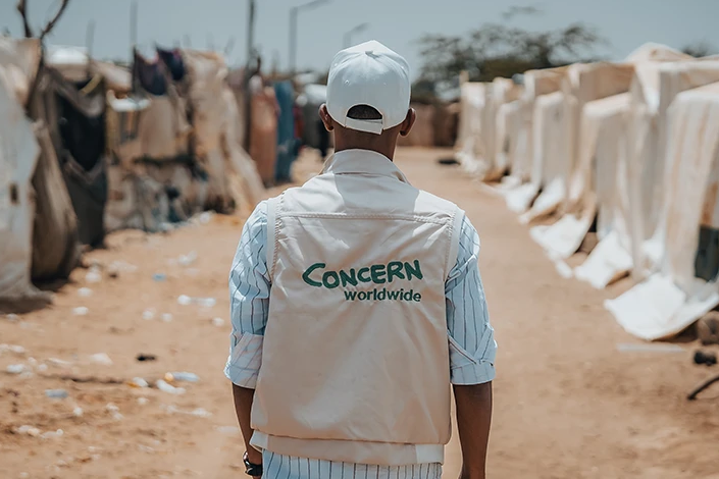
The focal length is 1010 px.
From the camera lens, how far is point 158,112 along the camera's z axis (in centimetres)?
1392

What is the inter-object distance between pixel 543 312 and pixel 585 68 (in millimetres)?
6060

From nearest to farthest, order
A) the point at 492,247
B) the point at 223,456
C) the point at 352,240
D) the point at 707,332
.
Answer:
the point at 352,240
the point at 223,456
the point at 707,332
the point at 492,247

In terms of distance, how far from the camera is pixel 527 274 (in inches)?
443

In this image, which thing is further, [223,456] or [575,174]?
[575,174]

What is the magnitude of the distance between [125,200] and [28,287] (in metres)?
5.37

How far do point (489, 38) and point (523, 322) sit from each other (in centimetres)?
4475

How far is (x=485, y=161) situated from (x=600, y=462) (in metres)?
22.5

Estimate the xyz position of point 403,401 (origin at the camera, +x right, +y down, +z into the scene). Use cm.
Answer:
(8, 30, 187)

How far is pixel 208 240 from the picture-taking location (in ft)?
43.2

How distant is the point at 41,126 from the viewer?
28.0 ft

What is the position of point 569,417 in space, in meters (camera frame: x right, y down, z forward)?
(1.25, 1.06, 6.00)

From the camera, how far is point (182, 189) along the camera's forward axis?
48.2 feet

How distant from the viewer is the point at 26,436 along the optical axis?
16.5 ft

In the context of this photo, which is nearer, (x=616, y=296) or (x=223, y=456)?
(x=223, y=456)

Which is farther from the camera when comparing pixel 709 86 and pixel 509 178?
pixel 509 178

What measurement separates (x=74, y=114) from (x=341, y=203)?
371 inches

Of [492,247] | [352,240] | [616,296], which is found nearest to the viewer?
[352,240]

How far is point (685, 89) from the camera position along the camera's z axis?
8.87 meters

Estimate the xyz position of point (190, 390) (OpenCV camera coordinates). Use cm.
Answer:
(-104, 93, 618)

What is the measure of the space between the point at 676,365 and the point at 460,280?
18.1 feet

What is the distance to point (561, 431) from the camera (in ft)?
18.8

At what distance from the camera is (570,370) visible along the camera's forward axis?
703 centimetres
